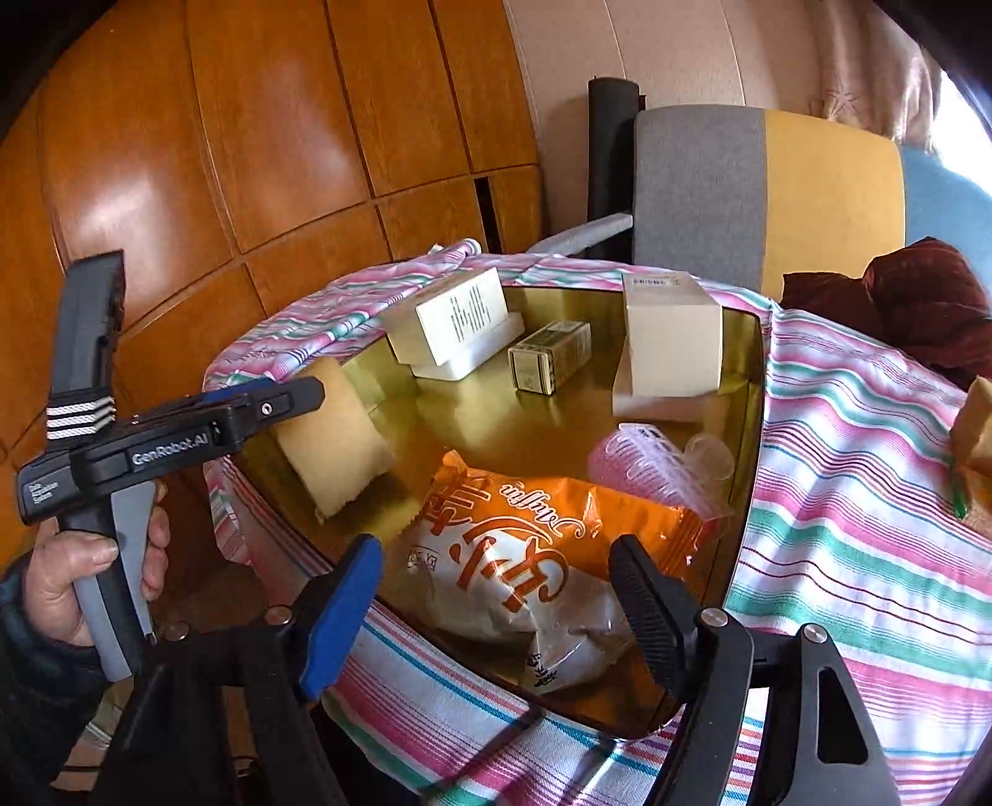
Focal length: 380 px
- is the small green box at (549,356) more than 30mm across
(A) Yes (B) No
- A
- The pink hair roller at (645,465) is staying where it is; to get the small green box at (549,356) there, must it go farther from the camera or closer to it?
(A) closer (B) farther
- A
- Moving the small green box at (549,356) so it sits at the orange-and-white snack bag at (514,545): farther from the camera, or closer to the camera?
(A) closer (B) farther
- A
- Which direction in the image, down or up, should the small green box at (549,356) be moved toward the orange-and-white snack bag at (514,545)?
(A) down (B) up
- A
